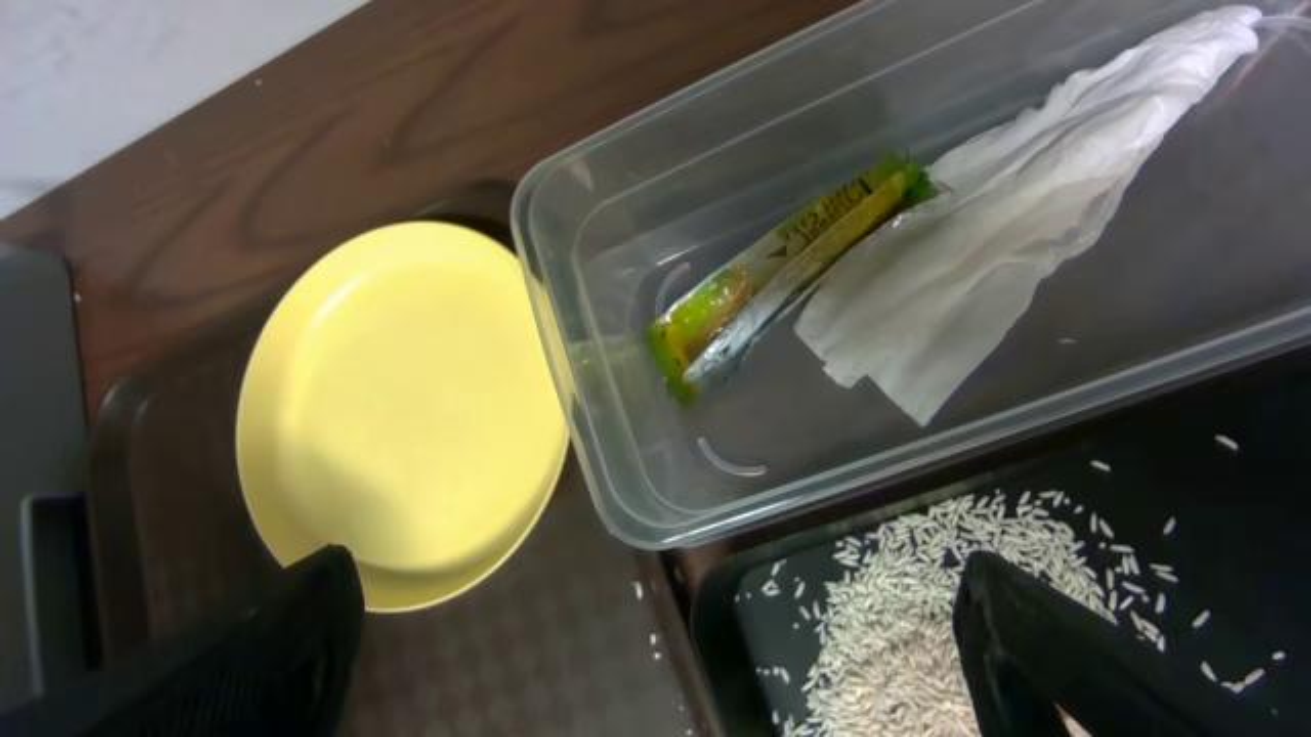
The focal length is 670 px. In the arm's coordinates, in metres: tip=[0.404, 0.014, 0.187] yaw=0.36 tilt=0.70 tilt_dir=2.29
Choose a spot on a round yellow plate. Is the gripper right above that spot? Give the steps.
Round yellow plate: at (402, 437)
Where the gripper would land: (783, 544)
Offset right in the image ≈ -0.185 m
Offset up in the image ≈ 0.049 m
Image right, in the arm's axes = (cos(yaw), sin(yaw)) = (cos(0.36), sin(0.36)) = (0.936, 0.352)
Image up, in the arm's axes = (-sin(yaw), cos(yaw)) = (-0.352, 0.936)
Move = offset right × image right + offset up × image up = -0.185 × (0.936, 0.352) + 0.049 × (-0.352, 0.936) = (-0.190, -0.019) m
Goal = tip + move = (0.404, 0.014) + (-0.190, -0.019) = (0.214, -0.005) m
Distance to move = √((-0.190)² + (-0.019)²) = 0.191 m
Lined up (within 0.02 m)? 0.191 ≥ 0.02, so no
